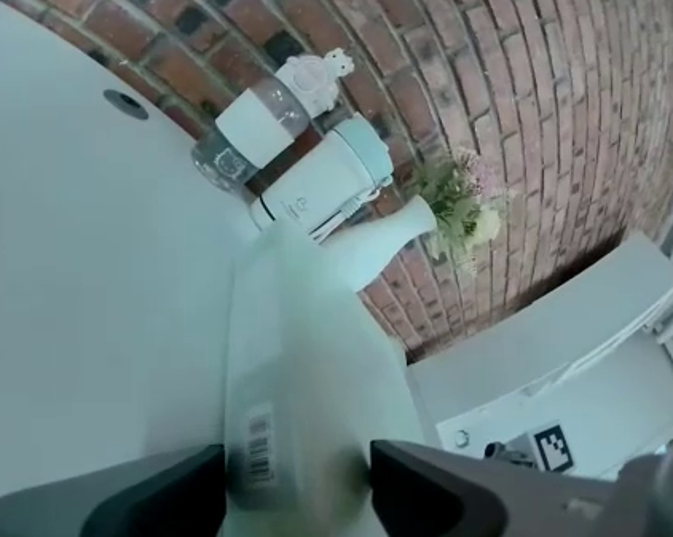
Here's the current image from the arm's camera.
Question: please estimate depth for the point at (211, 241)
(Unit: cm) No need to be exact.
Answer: 19 centimetres

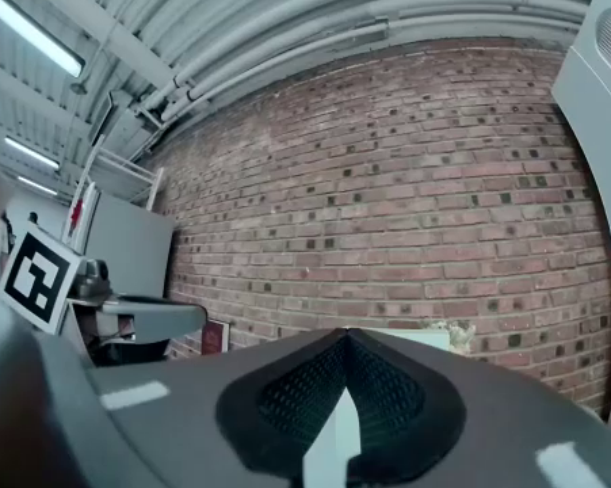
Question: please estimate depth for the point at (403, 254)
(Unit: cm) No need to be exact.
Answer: 62 centimetres

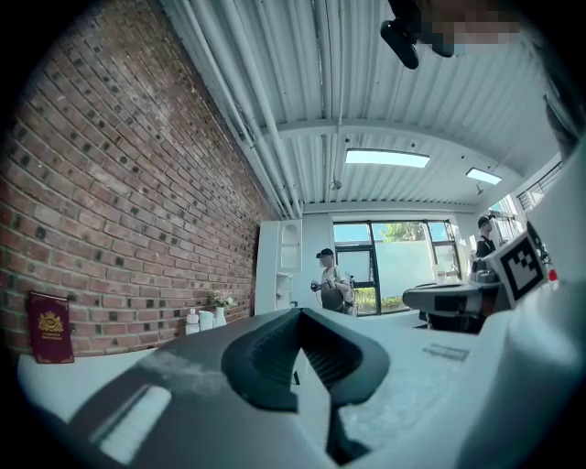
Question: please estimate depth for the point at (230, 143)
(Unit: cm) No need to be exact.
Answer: 113 centimetres

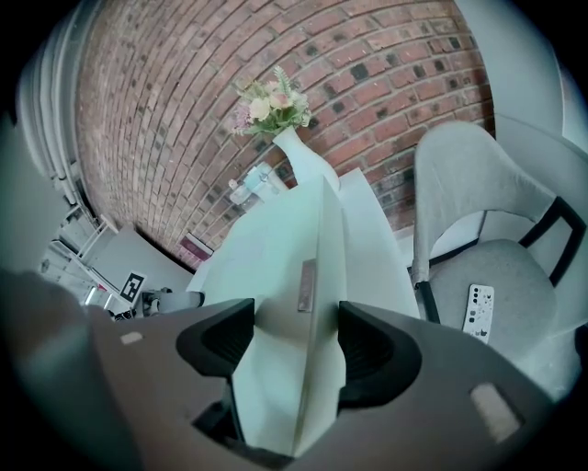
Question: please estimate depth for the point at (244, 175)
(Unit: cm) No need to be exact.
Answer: 47 centimetres

